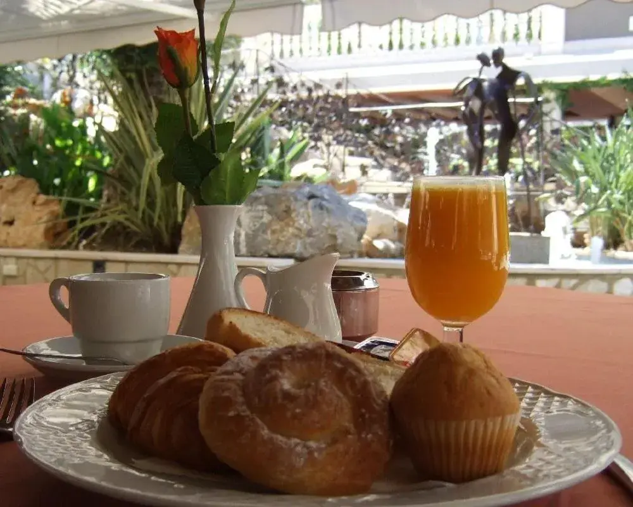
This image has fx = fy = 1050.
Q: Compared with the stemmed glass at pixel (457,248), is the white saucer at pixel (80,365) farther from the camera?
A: no
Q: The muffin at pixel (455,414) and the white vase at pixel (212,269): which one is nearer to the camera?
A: The muffin is nearer.
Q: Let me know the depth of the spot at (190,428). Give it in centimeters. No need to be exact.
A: Roughly 57 cm.
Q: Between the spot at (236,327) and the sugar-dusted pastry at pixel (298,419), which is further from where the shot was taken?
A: I'd go with the spot at (236,327).
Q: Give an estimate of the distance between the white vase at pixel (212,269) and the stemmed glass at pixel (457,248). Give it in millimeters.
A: Approximately 200 mm.
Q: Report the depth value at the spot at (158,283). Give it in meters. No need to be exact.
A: Estimated at 0.78 m.
